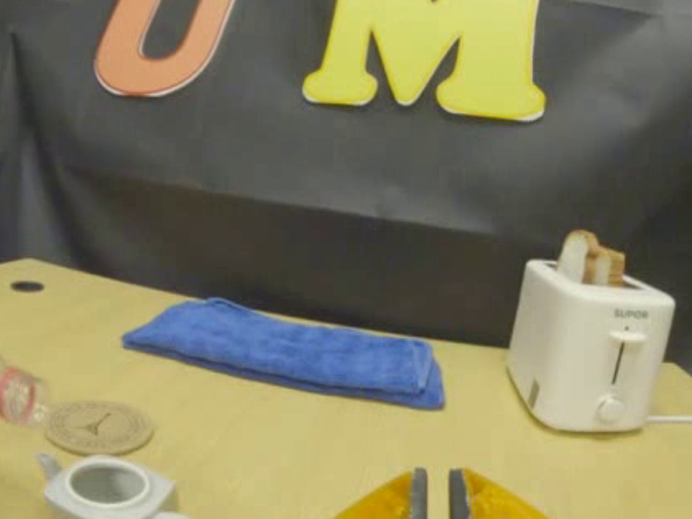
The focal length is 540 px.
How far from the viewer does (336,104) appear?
29.78 inches

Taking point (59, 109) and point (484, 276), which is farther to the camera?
point (59, 109)

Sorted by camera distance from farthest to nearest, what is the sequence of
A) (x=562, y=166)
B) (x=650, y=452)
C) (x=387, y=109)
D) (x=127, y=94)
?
(x=127, y=94), (x=387, y=109), (x=562, y=166), (x=650, y=452)

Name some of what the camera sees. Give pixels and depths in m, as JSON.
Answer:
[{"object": "lidless teapot", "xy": [120, 509], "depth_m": 0.219}]

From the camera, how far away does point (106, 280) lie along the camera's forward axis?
888 mm

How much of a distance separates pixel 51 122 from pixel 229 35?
41.6cm

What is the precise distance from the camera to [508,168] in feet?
2.213

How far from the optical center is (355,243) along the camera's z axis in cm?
75.2

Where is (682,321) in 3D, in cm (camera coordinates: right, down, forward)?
(46.3, 10.4, 62.7)

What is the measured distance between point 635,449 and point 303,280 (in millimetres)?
524

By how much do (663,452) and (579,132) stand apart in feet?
1.526

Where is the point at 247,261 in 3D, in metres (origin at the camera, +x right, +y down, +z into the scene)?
(-0.153, 0.005, 0.810)

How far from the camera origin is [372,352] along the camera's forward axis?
64.8 cm

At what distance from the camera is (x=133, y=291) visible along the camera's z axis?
2.762 feet

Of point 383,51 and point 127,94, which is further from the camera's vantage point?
point 127,94

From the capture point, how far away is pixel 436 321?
0.756 meters

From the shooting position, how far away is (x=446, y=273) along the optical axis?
728 millimetres

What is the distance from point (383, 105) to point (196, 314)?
42.4 cm
